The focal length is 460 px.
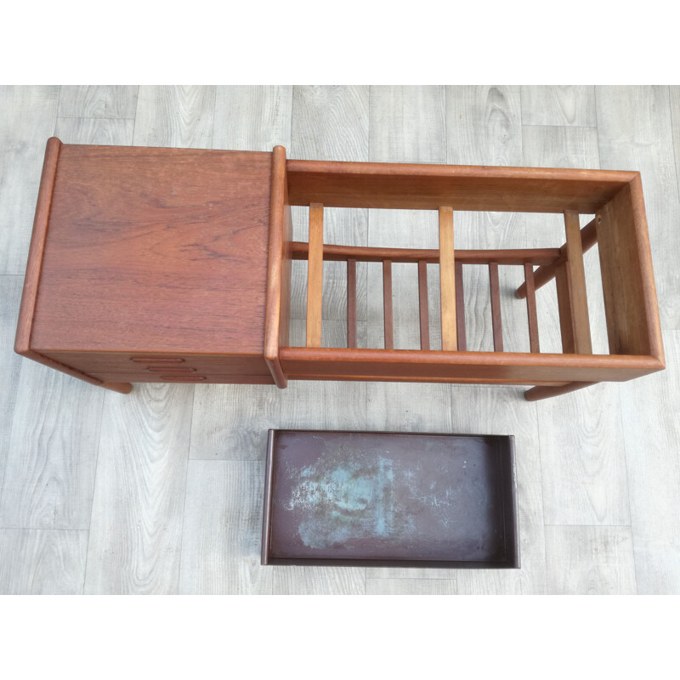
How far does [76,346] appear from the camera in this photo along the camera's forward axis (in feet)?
2.76

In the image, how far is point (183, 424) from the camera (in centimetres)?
139

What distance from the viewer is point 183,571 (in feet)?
4.26

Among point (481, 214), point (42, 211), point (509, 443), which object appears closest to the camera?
point (42, 211)

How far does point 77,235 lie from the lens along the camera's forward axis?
890mm

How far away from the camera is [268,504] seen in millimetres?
1153

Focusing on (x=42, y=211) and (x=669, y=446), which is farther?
(x=669, y=446)

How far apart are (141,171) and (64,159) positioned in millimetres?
156

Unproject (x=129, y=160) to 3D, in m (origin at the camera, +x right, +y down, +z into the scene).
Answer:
(-0.42, -0.36, 0.92)

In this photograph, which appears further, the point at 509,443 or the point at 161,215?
the point at 509,443

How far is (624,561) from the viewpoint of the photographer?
4.38 feet

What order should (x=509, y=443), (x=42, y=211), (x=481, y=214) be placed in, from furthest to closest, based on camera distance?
(x=481, y=214)
(x=509, y=443)
(x=42, y=211)

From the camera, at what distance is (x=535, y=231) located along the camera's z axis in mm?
1542

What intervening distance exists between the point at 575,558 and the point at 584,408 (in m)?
0.44

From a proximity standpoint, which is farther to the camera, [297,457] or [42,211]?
[297,457]

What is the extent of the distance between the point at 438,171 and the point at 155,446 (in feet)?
3.57

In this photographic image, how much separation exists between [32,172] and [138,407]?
0.87 meters

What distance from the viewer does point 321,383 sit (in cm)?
142

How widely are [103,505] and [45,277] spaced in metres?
0.76

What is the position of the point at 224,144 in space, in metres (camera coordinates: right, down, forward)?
(-0.40, -0.67, 1.58)

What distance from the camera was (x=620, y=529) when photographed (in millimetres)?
1355

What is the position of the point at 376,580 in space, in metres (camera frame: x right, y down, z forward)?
(0.10, 0.68, 1.31)

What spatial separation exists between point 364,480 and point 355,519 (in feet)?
0.34
